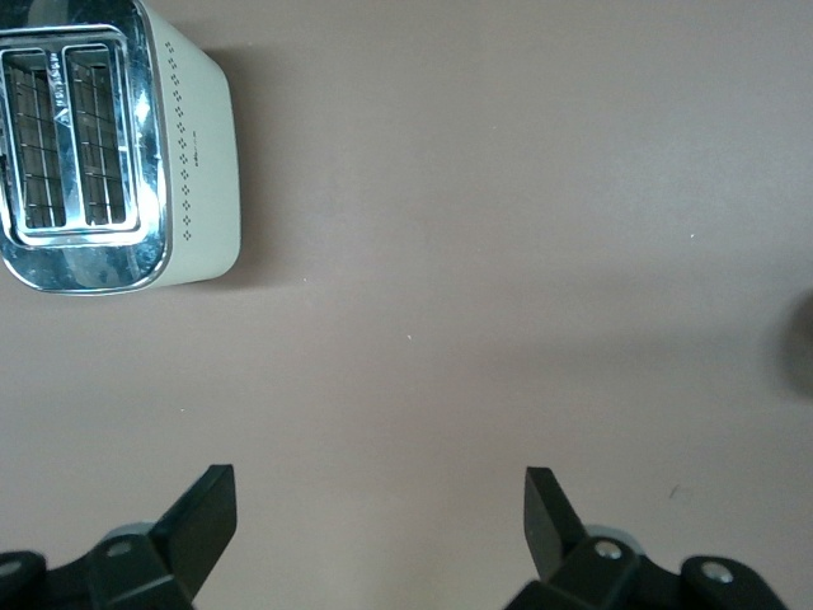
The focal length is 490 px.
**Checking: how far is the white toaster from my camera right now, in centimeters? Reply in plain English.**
The depth is 44.1 cm.

